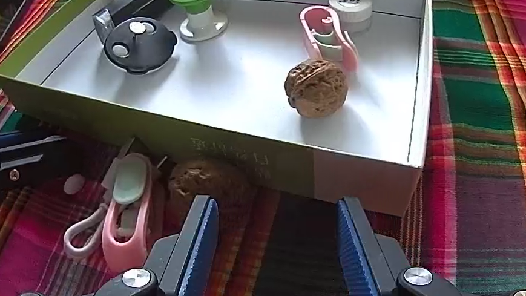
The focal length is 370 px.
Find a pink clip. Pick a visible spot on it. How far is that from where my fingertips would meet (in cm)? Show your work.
Where the fingertips would meet: pixel (275, 215), depth ≈ 12.9 cm
Pink clip: pixel (317, 19), depth ≈ 21.4 cm
Forward = object depth - fingertip depth = 21.4 - 12.9 = 8.5 cm
Right of the fingertips ≈ 2.5 cm
Down from the fingertips ≈ -9.1 cm
Total distance = √(forward² + right² + down²) = √(8.5² + 2.5² + (-9.1)²) = 12.7 cm
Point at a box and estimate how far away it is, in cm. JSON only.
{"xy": [216, 101], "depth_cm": 19.5}
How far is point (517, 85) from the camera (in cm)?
18.1
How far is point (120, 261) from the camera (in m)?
0.123
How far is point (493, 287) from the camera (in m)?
0.113
